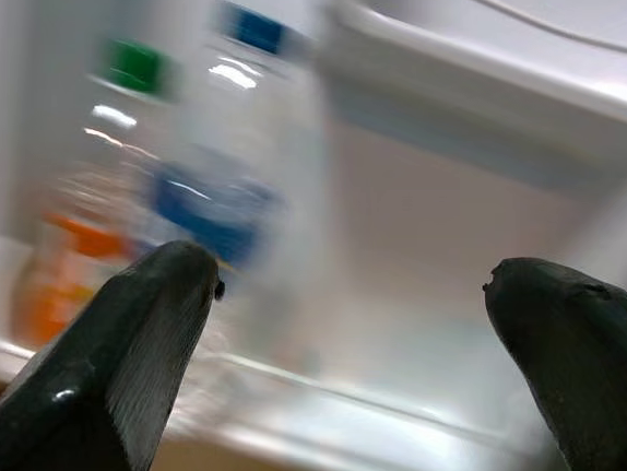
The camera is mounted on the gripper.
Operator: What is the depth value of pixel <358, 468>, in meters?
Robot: 0.250 m.
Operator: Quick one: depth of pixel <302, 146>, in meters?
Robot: 0.231 m.
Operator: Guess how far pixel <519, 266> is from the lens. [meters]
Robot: 0.091 m.
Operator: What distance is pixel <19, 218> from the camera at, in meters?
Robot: 0.202 m.
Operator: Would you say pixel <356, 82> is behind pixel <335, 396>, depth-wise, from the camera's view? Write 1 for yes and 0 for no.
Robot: 0
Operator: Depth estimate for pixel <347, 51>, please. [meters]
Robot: 0.195 m.
